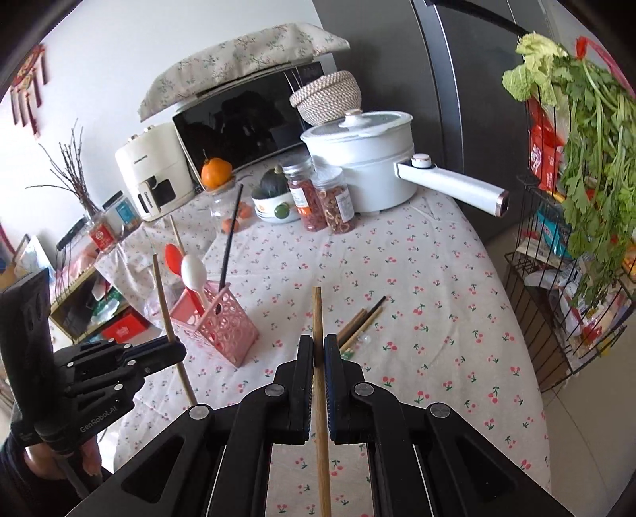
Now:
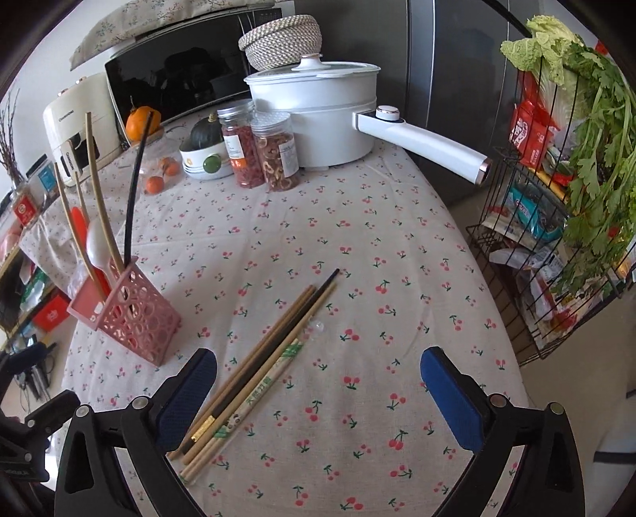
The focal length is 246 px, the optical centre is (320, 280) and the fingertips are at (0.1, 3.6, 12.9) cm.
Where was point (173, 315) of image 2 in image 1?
[253, 330]
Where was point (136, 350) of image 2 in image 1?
[223, 353]
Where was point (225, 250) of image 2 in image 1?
[296, 282]
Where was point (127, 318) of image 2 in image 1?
[218, 328]
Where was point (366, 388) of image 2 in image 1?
[399, 386]
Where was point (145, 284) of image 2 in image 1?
[233, 304]
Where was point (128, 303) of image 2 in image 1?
[219, 316]
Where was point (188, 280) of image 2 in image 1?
[265, 305]
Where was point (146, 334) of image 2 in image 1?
[231, 341]
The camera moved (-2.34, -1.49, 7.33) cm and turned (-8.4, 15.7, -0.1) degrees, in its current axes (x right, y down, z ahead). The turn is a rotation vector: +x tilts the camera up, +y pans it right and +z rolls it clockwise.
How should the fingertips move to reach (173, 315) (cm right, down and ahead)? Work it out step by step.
In image 1: (253, 330)
Lens distortion: too large to triangulate
Depth ~ 23.3 cm
Right of the camera ~ -16.1 cm
Down from the camera ~ 3.9 cm
From the fingertips = (right, down, depth) - fingertips = (-16.1, 3.9, 23.3) - (0.1, 3.6, 12.9) = (-16.2, 0.3, 10.4) cm
Between the fingers? no
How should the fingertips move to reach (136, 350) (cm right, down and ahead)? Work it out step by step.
In image 1: (223, 353)
Lens distortion: too large to triangulate
Depth ~ 17.8 cm
Right of the camera ~ -17.5 cm
Down from the camera ~ 6.7 cm
From the fingertips = (right, down, depth) - fingertips = (-17.5, 6.7, 17.8) - (0.1, 3.6, 12.9) = (-17.6, 3.1, 4.9) cm
Between the fingers? no
